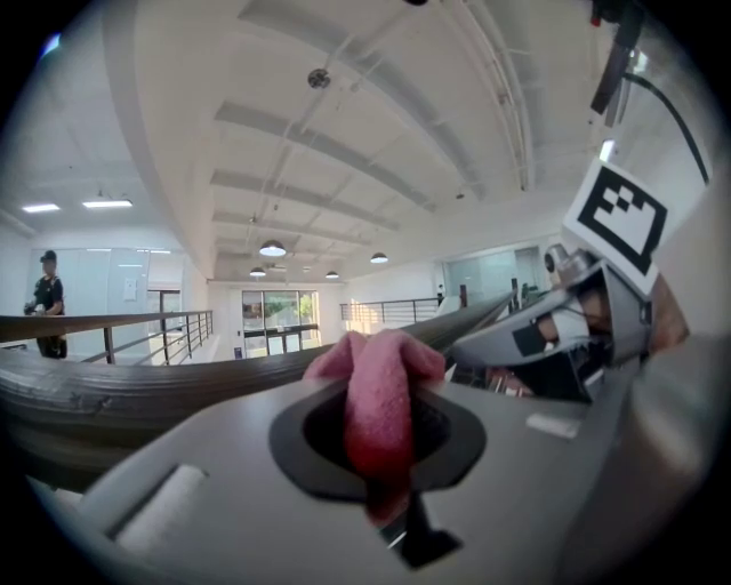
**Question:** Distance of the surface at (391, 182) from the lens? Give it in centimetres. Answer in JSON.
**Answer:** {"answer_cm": 359.1}

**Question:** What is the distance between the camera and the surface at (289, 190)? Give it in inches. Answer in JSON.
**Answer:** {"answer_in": 138.7}

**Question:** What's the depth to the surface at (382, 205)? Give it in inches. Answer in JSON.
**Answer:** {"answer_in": 183.3}

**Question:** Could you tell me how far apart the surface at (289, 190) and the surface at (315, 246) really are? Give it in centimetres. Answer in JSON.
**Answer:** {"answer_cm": 313.3}

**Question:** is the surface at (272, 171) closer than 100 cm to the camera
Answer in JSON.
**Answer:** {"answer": false}

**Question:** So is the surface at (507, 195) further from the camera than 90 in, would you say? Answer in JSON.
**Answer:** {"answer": true}

